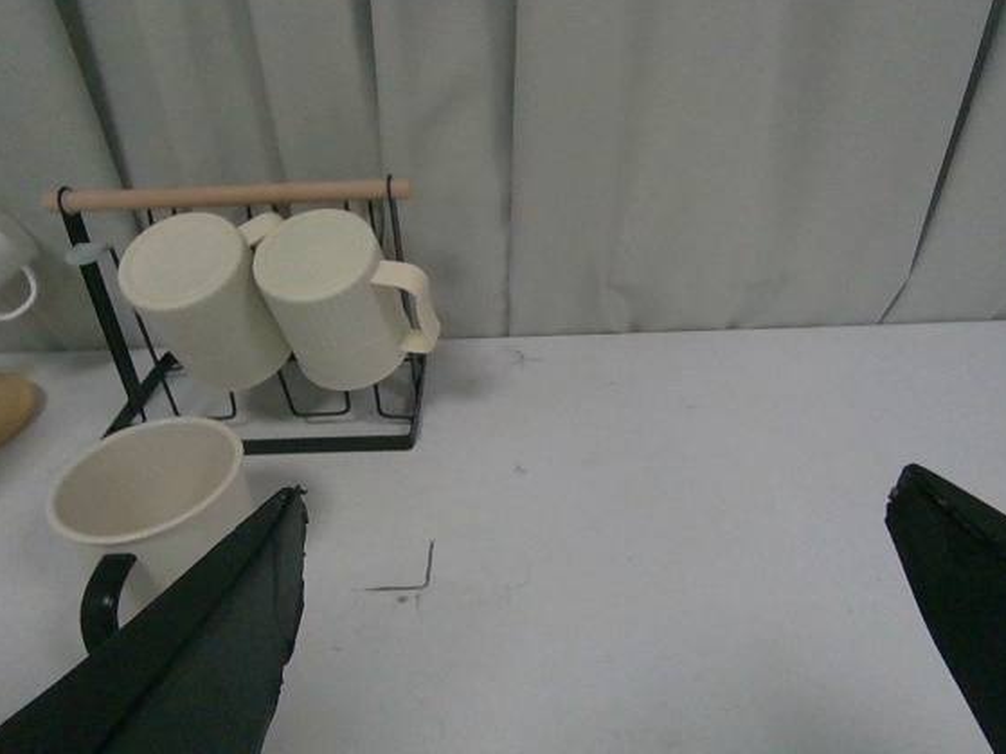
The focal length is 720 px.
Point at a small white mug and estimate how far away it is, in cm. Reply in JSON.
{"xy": [182, 276], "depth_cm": 41.1}
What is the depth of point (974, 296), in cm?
61.5
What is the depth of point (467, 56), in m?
0.483
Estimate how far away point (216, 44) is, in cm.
47.6
